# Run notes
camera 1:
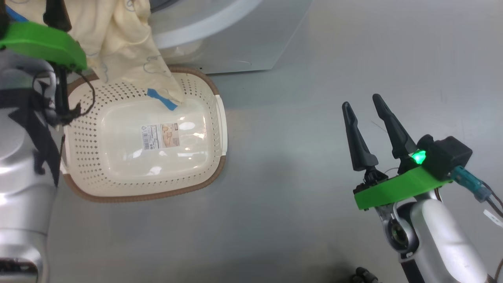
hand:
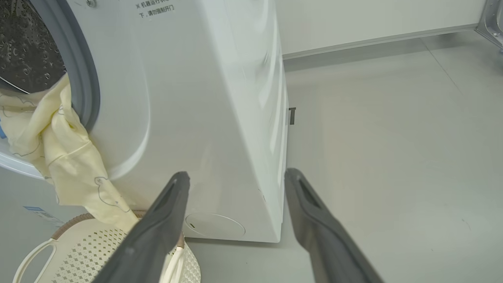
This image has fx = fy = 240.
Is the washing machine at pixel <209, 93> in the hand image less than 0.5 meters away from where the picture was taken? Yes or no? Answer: yes
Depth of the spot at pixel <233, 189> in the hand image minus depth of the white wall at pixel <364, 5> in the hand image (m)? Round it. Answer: -0.33 meters
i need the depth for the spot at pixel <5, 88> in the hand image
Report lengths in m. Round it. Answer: 0.35 meters
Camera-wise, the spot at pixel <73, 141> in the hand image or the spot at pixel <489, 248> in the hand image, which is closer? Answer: the spot at pixel <73, 141> in the hand image
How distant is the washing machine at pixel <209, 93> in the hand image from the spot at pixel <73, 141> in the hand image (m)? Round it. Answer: 0.21 meters
